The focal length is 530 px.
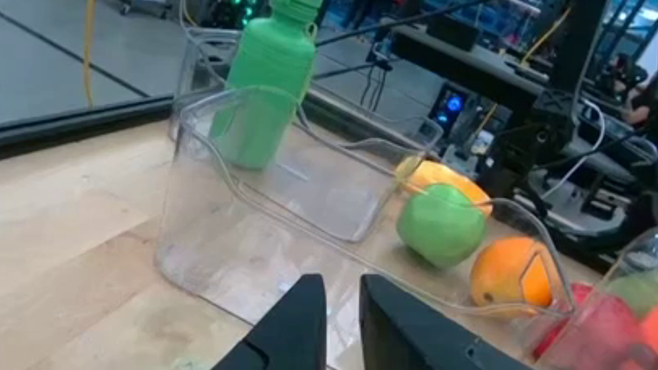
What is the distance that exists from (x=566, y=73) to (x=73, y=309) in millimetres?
635

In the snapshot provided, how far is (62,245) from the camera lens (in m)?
0.333

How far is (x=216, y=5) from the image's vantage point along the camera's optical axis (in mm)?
4170

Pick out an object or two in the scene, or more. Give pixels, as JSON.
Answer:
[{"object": "clear bin", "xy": [254, 211]}]

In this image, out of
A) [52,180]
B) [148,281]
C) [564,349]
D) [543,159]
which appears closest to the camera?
[564,349]

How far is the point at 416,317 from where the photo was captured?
0.277 feet

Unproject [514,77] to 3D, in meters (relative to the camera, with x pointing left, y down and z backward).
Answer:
(-0.385, -0.226, -1.137)

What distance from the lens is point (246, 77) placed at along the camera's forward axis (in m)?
0.506

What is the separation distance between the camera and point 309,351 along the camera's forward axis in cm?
7.2

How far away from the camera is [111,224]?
0.376 m

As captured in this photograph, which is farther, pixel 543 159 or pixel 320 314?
pixel 543 159

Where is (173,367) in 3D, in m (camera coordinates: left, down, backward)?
(0.087, 0.102, -0.285)

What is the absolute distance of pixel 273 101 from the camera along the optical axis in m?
0.492

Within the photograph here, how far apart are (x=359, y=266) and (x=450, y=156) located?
1.293 ft

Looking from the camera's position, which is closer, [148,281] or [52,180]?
[148,281]

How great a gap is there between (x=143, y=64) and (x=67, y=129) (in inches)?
113.73

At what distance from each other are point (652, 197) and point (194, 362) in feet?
1.648

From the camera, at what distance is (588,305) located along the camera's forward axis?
27.7 centimetres
